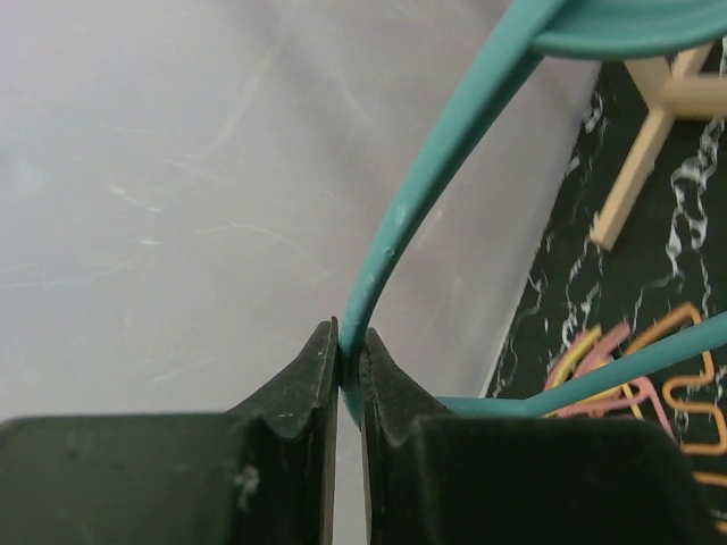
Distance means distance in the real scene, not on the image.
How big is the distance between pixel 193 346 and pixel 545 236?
0.352 metres

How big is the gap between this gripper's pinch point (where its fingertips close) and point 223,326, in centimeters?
17.7

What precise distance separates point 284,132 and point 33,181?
5.66 inches

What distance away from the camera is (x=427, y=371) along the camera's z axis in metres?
0.437

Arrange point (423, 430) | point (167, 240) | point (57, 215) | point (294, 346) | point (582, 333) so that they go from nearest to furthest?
point (423, 430) → point (57, 215) → point (167, 240) → point (294, 346) → point (582, 333)

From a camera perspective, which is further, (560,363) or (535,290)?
(535,290)

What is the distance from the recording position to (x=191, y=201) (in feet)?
0.887

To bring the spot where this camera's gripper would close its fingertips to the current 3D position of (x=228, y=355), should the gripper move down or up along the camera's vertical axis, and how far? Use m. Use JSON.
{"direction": "down", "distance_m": 0.037}

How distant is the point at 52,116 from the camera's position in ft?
0.728

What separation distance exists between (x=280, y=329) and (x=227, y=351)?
0.041 meters

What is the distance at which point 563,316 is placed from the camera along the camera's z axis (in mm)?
416

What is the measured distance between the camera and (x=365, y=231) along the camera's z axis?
1.153 ft

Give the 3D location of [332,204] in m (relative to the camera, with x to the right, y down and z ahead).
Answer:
(-0.017, -0.052, 0.328)

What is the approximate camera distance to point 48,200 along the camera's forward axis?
22.9cm

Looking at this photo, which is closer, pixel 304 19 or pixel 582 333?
pixel 304 19

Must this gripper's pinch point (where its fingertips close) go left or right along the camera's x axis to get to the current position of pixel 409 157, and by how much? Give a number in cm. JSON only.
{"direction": "right", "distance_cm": 4.5}

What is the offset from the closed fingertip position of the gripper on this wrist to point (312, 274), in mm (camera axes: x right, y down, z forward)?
(-30, -20, 184)

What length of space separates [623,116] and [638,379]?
261 millimetres

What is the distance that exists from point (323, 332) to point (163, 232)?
0.177 metres

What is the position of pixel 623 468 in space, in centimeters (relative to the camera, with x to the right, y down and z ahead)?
(1.9, 1.4, 3.1)

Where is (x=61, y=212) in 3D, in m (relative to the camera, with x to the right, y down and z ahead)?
(-0.156, -0.033, 0.234)

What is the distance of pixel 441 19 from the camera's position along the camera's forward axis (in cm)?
34.1

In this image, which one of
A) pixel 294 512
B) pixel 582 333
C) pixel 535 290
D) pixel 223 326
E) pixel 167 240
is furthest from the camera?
pixel 535 290

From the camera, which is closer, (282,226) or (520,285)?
(282,226)

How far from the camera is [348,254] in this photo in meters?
0.347

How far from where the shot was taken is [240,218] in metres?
0.291

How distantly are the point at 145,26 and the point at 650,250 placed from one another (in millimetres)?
408
